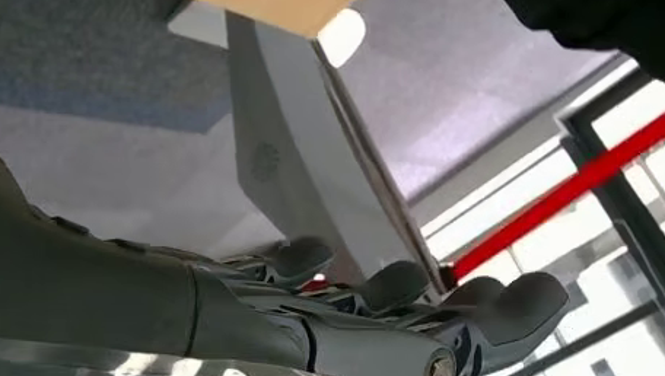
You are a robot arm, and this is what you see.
Input: Depth check: which is nearer the camera, the spot at (96, 212) or the spot at (139, 51)?
Output: The spot at (139, 51).
Input: Please verify whether the lens is less than 5 metres from the spot at (82, 153). (Y/N)
Output: Y.
Input: What's the distance to the spot at (353, 187) from the camera position?
Output: Approx. 1.4 metres.
Input: If I'm looking through this camera, how far away is the spot at (164, 66)?
Output: Approx. 1.8 metres.
Input: Which one is more in the foreground, the spot at (420, 172) or the spot at (174, 105)?
Output: The spot at (174, 105).
Input: Could you work out the distance between the spot at (96, 212) and the spot at (420, 172)?
Output: Approx. 1.8 metres.
